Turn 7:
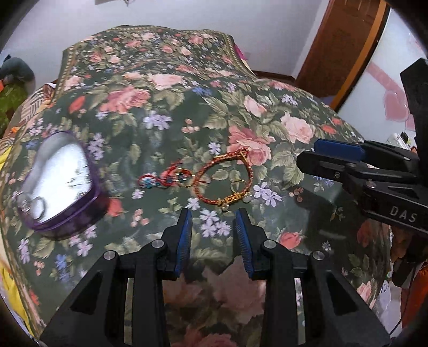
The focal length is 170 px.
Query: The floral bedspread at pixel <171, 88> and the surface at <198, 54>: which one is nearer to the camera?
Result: the floral bedspread at pixel <171, 88>
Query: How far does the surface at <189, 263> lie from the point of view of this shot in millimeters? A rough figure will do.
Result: 107mm
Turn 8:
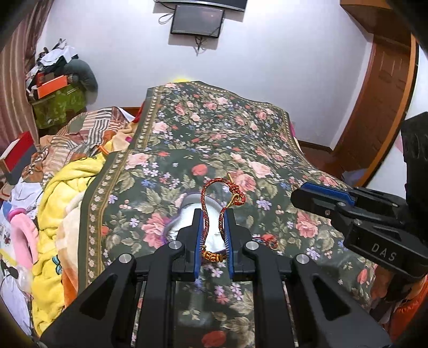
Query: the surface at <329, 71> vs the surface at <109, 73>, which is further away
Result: the surface at <329, 71>
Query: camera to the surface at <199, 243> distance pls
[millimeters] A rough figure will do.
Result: 78mm
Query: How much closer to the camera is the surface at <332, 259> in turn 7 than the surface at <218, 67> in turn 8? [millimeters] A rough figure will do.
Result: 1119mm
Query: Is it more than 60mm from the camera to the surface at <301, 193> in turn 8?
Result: yep
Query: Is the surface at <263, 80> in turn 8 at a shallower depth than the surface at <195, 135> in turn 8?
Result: nope
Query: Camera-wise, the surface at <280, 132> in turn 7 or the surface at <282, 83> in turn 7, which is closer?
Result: the surface at <280, 132> in turn 7
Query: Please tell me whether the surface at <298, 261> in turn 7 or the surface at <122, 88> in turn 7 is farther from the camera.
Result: the surface at <122, 88> in turn 7
